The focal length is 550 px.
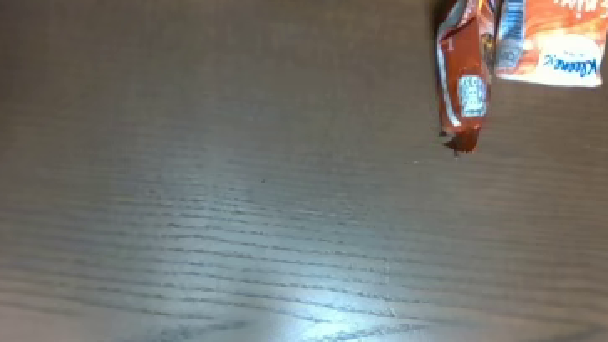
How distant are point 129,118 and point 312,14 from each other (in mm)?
107

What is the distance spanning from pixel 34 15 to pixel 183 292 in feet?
0.52

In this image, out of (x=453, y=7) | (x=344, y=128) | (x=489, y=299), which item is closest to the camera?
(x=453, y=7)

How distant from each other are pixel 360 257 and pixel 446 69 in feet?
0.38

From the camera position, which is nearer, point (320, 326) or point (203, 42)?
point (203, 42)

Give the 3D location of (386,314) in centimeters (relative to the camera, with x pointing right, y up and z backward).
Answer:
(4.9, -8.4, -31.4)

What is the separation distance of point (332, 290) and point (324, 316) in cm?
1.6

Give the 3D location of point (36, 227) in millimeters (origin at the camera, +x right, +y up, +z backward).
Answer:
(-138, -30, -304)

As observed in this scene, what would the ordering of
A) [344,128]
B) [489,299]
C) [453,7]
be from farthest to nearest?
1. [489,299]
2. [344,128]
3. [453,7]

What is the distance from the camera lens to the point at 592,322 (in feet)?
1.04

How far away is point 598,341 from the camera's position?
319 mm

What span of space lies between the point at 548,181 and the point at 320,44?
150 mm

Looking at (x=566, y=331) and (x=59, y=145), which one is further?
(x=566, y=331)

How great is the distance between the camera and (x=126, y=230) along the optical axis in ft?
1.00

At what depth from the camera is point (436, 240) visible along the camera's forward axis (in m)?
0.30

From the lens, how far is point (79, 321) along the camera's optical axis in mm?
315

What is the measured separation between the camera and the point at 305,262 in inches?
12.13

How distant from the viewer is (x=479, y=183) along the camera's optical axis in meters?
0.30

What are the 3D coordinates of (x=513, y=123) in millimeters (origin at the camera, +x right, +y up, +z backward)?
(117, 27, -291)

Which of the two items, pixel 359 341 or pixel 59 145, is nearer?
pixel 59 145

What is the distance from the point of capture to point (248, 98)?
0.949ft

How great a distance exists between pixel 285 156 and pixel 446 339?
14.6cm

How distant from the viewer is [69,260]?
1.009ft
